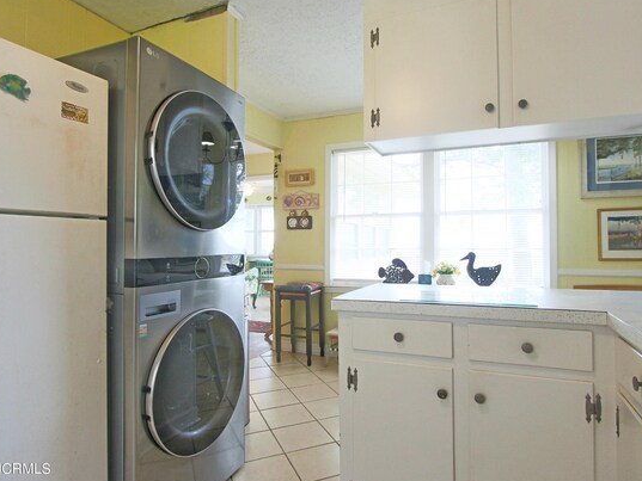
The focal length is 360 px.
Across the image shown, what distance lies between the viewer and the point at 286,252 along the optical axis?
4305 millimetres

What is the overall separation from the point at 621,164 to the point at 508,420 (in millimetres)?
2978

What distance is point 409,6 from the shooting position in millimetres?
1640

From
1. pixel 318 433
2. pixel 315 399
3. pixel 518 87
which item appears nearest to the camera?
pixel 518 87

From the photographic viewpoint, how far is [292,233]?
4.29 meters

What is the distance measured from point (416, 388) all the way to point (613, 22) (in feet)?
5.16

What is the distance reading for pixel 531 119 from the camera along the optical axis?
1.45m

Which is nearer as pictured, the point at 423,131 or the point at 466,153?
the point at 423,131

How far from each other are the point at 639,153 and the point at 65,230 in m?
4.08

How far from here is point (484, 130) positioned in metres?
1.55

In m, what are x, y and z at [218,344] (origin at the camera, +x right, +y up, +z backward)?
(-0.48, -0.49, -1.70)

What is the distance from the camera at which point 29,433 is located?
109cm

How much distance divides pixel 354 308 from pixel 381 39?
124 cm

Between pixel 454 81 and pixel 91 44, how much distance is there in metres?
2.12

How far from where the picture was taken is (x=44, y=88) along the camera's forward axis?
3.76 ft

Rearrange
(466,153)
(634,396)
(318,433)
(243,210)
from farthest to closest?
(466,153) > (318,433) > (243,210) > (634,396)

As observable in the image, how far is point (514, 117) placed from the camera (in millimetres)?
1474

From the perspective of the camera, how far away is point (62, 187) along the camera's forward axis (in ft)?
3.91

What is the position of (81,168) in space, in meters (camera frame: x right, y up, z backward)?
(-0.82, 0.25, -1.25)

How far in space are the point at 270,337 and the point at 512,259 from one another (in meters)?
2.94

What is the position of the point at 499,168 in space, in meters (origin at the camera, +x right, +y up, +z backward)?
(1.76, 0.71, -3.53)

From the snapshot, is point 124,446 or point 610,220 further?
point 610,220
